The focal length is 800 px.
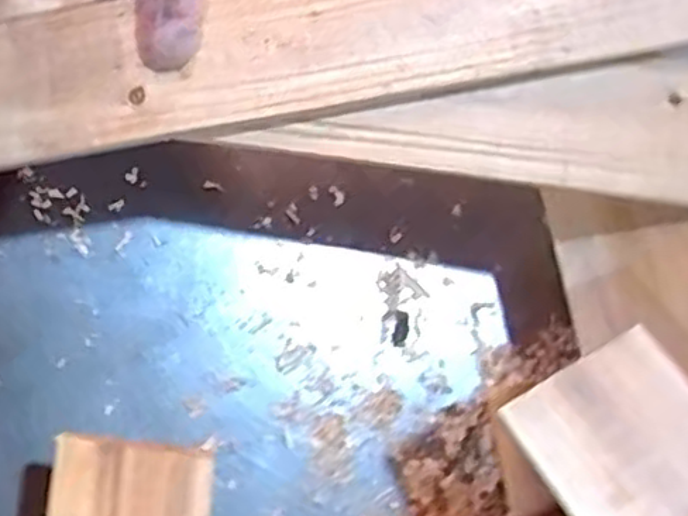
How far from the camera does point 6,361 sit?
1.567 ft

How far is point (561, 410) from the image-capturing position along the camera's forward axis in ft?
1.376

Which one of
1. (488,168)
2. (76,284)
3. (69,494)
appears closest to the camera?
(69,494)

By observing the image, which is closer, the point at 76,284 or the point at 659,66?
the point at 659,66

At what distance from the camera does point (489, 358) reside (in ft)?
1.790

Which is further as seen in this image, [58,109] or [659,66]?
[659,66]

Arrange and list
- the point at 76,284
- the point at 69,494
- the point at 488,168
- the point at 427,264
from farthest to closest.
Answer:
the point at 427,264 > the point at 76,284 > the point at 488,168 > the point at 69,494

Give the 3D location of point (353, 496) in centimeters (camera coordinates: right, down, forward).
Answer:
(0.1, 13.9, 50.8)

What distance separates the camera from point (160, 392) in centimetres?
49.9

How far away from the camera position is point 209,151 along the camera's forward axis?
1.750 ft

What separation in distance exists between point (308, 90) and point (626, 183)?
170 millimetres

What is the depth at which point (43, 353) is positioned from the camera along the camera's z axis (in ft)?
1.592

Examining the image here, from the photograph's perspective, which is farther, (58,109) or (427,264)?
(427,264)

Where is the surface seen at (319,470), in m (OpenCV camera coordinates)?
(-0.019, 0.125, 0.507)

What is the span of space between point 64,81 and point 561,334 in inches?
13.74

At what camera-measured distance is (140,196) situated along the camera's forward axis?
0.518 metres

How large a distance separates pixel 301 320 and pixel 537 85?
7.90 inches

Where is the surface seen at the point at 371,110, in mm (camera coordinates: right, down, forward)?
(13, -79, 432)

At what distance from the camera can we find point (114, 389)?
0.492 meters

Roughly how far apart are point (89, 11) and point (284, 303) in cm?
22.2

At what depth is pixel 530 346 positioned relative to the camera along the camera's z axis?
55.3 centimetres

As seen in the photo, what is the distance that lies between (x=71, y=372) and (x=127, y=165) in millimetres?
140

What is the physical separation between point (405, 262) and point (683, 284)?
156mm
